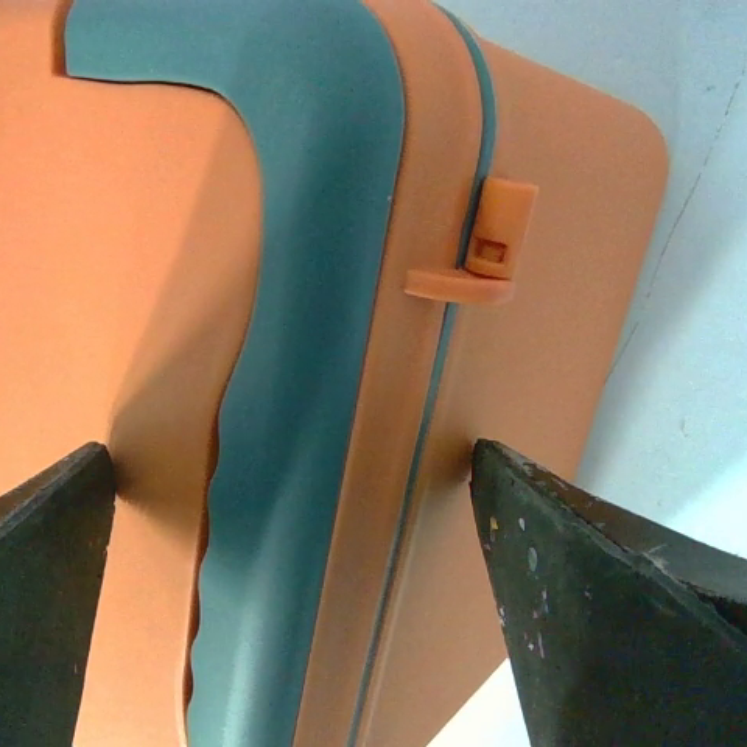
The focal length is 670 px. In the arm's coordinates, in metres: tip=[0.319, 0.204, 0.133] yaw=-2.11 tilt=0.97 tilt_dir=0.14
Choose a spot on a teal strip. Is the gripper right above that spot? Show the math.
Teal strip: pixel (291, 55)
Going straight down, the gripper lands at: (297, 453)
Error right in the image ≈ 0.028 m
Error up in the image ≈ 0.072 m
Image right, in the arm's axes = (cos(yaw), sin(yaw)) = (cos(-2.11), sin(-2.11)) = (-0.513, -0.858)
Image up, in the arm's axes = (-sin(yaw), cos(yaw)) = (0.858, -0.513)
Move = error right × image right + error up × image up = 0.028 × (-0.513, -0.858) + 0.072 × (0.858, -0.513) = (0.047, -0.061) m
Target = tip + move = (0.319, 0.204) + (0.047, -0.061) = (0.366, 0.143) m
Distance to move = √(0.047² + (-0.061)²) = 0.077 m
Lined up (within 0.02 m)? 0.077 ≥ 0.02, so no
